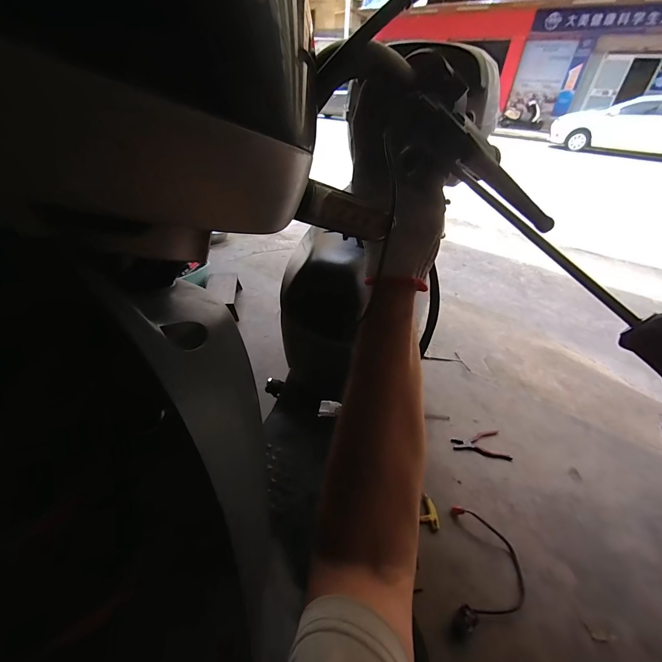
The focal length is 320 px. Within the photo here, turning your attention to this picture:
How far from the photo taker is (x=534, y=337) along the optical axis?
2162 mm

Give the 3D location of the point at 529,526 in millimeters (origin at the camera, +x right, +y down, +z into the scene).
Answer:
(587, 578, 942)

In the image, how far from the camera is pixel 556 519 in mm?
972

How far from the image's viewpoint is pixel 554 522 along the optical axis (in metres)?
0.964

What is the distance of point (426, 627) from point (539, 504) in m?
0.531

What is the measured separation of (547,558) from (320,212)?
1.163 m

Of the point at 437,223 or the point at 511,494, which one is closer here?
the point at 437,223

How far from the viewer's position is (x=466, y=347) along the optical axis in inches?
66.98

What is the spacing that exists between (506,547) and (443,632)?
11.18 inches

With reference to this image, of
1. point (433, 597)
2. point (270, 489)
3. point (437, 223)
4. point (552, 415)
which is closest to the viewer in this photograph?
point (437, 223)

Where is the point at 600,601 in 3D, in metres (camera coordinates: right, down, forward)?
(0.693, 0.695, 0.817)

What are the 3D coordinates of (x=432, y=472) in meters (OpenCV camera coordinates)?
(0.339, 0.470, 1.059)

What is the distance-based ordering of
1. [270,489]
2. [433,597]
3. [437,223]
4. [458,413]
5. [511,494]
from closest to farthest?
[437,223]
[270,489]
[433,597]
[511,494]
[458,413]

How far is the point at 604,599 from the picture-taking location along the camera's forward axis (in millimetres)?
828

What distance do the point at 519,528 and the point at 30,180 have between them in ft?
3.997

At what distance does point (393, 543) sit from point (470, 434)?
1063mm

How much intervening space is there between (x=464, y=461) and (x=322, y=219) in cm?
113.0

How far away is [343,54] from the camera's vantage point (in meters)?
0.179

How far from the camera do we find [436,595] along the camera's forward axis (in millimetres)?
793

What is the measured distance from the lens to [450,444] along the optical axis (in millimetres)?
1141

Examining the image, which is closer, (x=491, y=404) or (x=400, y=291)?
(x=400, y=291)

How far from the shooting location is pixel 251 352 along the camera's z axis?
5.136 ft

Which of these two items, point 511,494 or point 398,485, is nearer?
point 398,485
